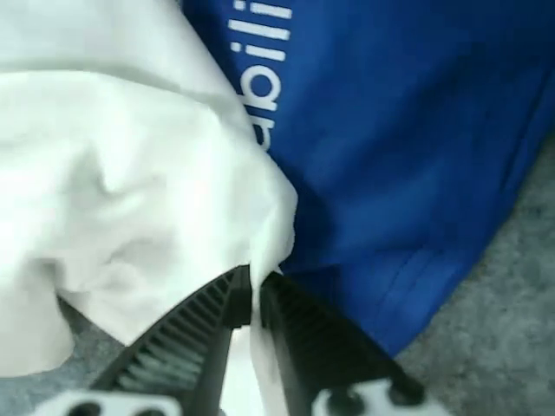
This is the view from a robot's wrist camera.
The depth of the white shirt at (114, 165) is 13.1 cm.
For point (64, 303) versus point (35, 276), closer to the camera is point (35, 276).
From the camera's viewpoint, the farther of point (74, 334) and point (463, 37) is point (74, 334).
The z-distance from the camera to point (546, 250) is 12.7 cm.
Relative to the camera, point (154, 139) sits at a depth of 12.5 cm.
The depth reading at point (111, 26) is 11.7 cm.
